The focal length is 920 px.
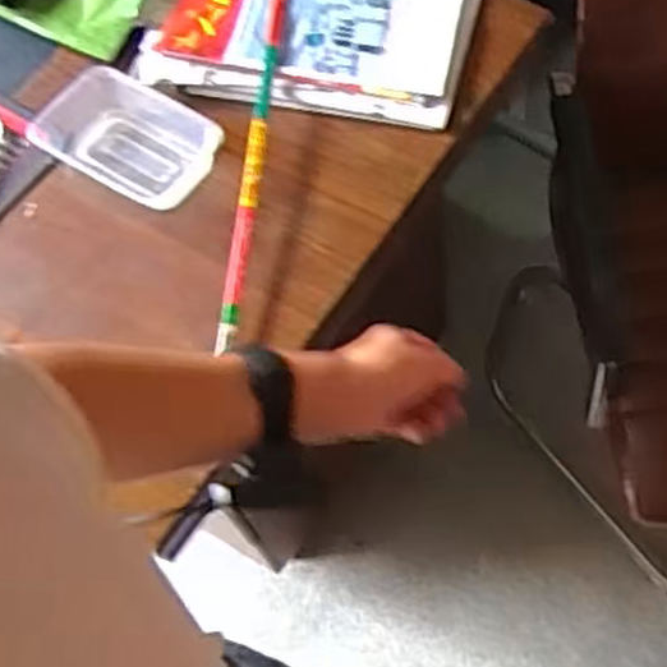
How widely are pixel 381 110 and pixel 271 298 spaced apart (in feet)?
0.777

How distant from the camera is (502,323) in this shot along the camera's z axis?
156.1cm

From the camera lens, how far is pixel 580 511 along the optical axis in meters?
1.483

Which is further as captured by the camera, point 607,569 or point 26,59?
point 607,569

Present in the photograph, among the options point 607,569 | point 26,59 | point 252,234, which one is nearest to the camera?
point 252,234

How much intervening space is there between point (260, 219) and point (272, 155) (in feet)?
0.247

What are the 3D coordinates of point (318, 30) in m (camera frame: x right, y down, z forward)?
(-0.011, -0.320, 0.996)

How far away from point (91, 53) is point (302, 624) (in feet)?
2.821

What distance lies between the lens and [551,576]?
4.599ft

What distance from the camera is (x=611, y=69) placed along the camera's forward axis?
3.612 feet

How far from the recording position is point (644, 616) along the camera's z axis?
4.450ft

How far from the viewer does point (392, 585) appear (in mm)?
1440

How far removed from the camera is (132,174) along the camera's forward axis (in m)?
0.963

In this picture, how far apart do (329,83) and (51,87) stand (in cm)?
28.3

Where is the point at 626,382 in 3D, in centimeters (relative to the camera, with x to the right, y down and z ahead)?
(35.7, 6.0, 107.6)

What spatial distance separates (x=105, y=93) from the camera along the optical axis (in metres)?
0.980

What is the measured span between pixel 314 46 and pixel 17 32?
1.058 ft

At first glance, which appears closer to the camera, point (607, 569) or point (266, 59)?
point (266, 59)

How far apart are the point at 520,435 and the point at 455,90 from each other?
77.2 cm

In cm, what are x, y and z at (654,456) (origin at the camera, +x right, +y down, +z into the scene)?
(38.3, 14.7, 104.5)

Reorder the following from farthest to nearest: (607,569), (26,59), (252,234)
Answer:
(607,569)
(26,59)
(252,234)

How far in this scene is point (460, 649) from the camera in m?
1.373
